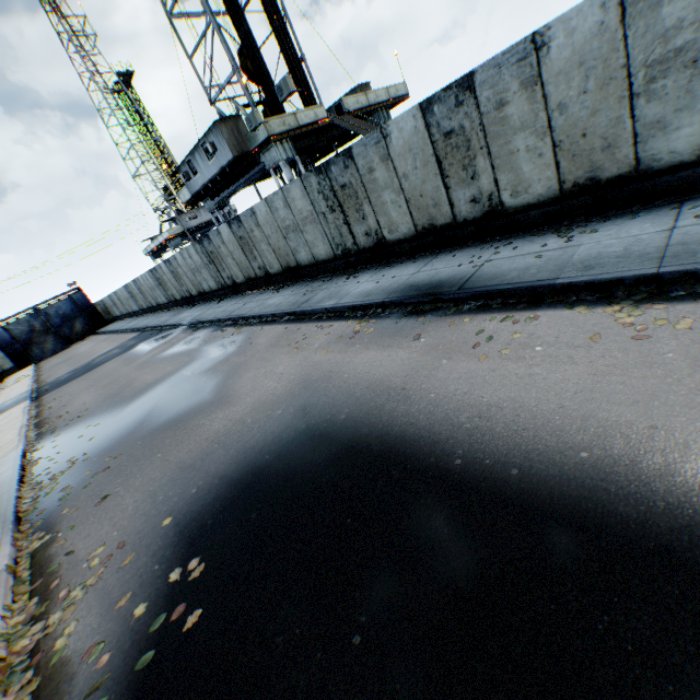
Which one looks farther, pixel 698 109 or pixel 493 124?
pixel 493 124

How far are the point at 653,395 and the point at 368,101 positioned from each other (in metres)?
25.5

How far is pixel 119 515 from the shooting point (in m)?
5.25

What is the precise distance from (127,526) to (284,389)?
3.08 metres

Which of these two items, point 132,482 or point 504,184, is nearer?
point 132,482

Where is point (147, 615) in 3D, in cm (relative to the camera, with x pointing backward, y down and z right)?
(-346, 262, -200)

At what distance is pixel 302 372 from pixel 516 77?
698cm

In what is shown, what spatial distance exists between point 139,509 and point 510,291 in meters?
6.77

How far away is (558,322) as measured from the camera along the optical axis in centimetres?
480

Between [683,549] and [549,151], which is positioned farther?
[549,151]

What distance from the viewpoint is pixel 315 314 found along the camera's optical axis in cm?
1023

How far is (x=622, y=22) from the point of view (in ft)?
17.9

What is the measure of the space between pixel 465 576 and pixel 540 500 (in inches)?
33.8

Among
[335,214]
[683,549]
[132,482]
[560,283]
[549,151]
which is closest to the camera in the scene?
[683,549]

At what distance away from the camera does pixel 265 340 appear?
10.1 m

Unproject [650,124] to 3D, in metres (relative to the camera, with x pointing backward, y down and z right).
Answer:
(-5.88, -3.79, 5.04)

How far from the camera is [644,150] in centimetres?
609

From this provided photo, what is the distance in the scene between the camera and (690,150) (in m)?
5.75

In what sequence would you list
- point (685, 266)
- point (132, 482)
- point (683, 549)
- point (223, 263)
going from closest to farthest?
1. point (683, 549)
2. point (685, 266)
3. point (132, 482)
4. point (223, 263)

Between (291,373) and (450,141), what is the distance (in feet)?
20.9

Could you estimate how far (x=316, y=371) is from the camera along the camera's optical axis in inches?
266

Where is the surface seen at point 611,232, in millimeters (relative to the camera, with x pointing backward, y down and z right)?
(-6074, -2041, 4546)

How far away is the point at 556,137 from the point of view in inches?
267
